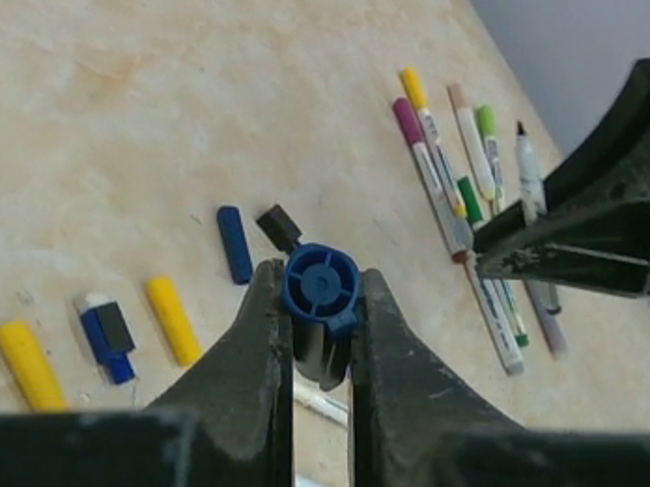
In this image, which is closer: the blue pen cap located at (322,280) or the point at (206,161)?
the blue pen cap located at (322,280)
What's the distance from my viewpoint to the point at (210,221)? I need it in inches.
15.3 inches
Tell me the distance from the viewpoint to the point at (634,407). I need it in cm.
61.7 centimetres
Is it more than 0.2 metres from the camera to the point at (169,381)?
yes
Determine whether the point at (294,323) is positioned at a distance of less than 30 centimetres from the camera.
yes
